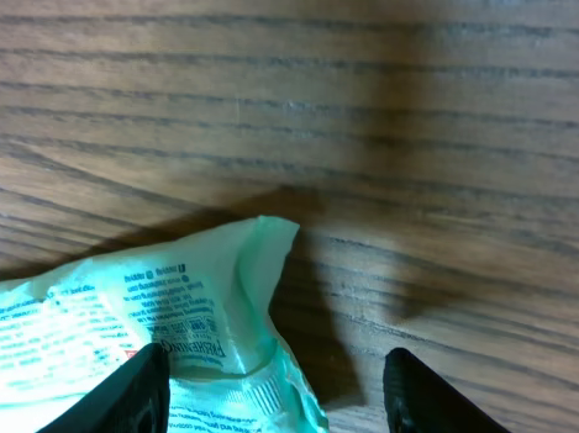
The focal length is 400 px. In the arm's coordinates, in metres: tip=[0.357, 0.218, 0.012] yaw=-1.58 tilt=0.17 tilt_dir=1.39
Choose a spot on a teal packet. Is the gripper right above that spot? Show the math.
Teal packet: at (25, 339)
Where the gripper would land: (289, 350)
Error right in the image ≈ -0.075 m
Error up in the image ≈ -0.007 m (measured parallel to the ground, though from here the point appears above the landing spot)
Image right, in the arm's axes = (cos(yaw), sin(yaw)) = (cos(-1.58), sin(-1.58)) = (-0.009, -1.000)
Image up, in the arm's axes = (-sin(yaw), cos(yaw)) = (1.000, -0.009)
Move = error right · image right + error up · image up = -0.075 · (-0.009, -1.000) + (-0.007) · (1.000, -0.009) = (-0.006, 0.075) m
Target = tip + move = (0.357, 0.218) + (-0.006, 0.075) = (0.351, 0.293) m
Length of the move = √((-0.006)² + 0.075²) = 0.075 m
Lined up (within 0.02 m)? 0.075 ≥ 0.02, so no
